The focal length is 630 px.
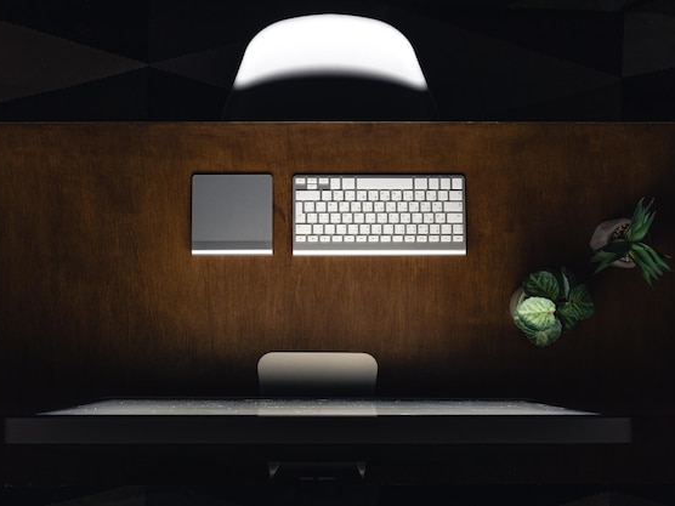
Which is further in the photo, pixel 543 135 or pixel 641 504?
pixel 641 504

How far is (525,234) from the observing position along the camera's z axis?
126 centimetres

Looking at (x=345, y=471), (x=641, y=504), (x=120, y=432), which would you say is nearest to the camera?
(x=120, y=432)

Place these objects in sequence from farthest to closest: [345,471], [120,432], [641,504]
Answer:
[641,504]
[345,471]
[120,432]

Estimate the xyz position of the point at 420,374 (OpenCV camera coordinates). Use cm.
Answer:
(16, 24, 124)

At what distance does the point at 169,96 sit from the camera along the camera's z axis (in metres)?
1.76

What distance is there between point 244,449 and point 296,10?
1306mm

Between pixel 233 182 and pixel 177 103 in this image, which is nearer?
pixel 233 182

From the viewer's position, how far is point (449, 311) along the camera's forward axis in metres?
1.25

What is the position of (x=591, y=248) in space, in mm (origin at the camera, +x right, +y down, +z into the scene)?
(501, -10, 1253)

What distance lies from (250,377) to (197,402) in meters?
0.12

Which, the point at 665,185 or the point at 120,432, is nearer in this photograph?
the point at 120,432

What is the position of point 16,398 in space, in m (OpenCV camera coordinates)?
(-0.62, 0.28, 1.21)

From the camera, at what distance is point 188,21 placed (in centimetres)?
177

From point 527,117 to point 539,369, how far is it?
2.70 ft

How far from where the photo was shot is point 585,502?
171cm

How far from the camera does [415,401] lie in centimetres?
118

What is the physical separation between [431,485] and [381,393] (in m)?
0.61

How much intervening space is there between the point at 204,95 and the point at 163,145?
1.87 feet

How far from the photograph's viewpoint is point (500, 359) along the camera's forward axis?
1243mm

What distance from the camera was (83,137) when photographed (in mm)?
1240

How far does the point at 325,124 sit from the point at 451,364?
53cm

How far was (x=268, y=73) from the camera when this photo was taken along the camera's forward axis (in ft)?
4.43
